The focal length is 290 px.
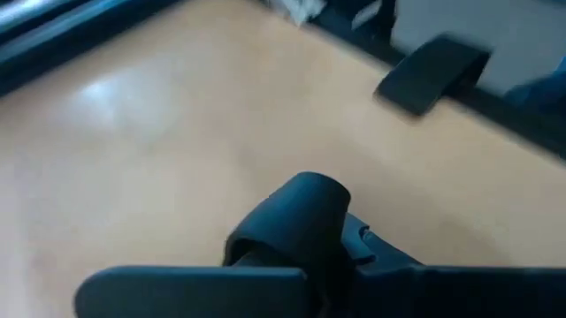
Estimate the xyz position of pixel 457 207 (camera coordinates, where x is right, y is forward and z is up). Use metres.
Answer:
(0.057, 0.094, -0.015)

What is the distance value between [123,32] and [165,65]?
0.216 ft

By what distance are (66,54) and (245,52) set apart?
0.435ft

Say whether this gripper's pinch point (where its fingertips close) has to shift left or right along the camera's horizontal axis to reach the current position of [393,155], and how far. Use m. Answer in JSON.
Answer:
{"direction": "right", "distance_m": 0.031}

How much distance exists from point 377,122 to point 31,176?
16.5cm

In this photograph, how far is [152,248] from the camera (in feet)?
0.349

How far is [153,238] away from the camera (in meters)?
0.109

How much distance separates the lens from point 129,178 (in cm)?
12.7

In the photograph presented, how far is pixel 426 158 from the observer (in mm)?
105

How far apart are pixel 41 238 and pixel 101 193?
2.8cm

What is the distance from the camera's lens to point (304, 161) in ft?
0.380

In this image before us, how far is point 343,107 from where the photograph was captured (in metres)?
0.125

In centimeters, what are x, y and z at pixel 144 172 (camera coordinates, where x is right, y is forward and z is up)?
(-6.3, 12.7, -0.5)

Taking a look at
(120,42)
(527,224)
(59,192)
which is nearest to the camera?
(527,224)

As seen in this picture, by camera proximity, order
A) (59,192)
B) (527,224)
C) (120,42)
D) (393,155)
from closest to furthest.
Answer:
(527,224) < (393,155) < (59,192) < (120,42)

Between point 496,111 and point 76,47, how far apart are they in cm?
24.9

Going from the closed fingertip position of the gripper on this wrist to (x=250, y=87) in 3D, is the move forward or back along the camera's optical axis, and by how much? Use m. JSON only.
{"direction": "forward", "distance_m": 0.034}

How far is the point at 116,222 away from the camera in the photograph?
11.6 cm

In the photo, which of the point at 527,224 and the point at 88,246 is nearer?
the point at 527,224

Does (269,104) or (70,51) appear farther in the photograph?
(70,51)

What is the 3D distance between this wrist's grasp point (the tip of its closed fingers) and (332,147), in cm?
2.7

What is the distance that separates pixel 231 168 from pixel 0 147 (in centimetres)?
13.9

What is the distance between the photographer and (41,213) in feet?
0.411

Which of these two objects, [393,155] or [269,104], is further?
[269,104]

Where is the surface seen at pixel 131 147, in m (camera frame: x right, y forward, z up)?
(-0.074, 0.136, 0.007)

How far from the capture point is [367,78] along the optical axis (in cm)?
13.2

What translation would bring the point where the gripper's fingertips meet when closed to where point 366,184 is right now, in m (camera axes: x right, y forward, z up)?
(0.020, -0.004, 0.011)
